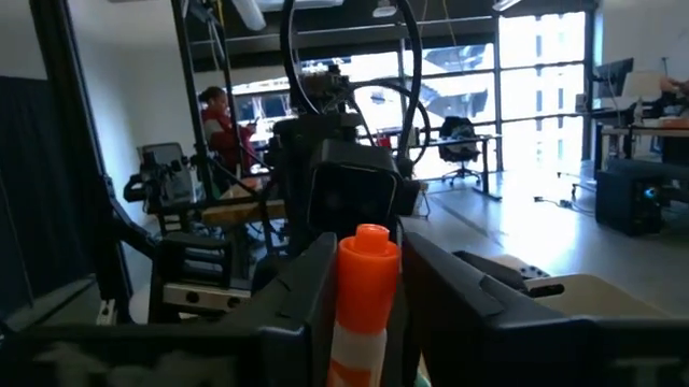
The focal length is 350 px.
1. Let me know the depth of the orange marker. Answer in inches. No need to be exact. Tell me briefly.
4 in from the camera.
